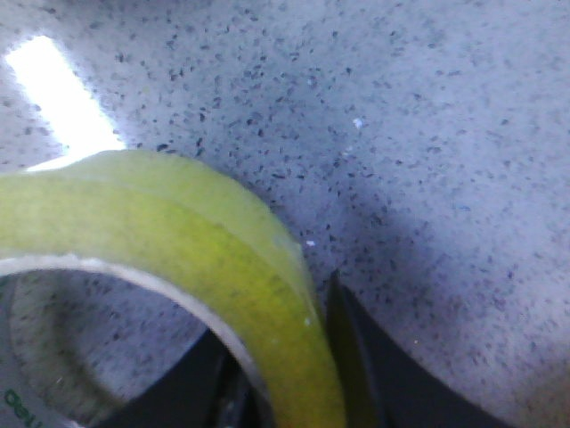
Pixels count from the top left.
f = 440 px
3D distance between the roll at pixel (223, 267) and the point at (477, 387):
15 cm.
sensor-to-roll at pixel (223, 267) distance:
8 cm.
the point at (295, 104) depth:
16 cm.
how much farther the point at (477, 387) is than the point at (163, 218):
10 cm.
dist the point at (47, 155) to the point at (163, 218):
9 cm.
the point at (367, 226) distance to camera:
17 cm.
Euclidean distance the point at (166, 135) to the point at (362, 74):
8 cm.
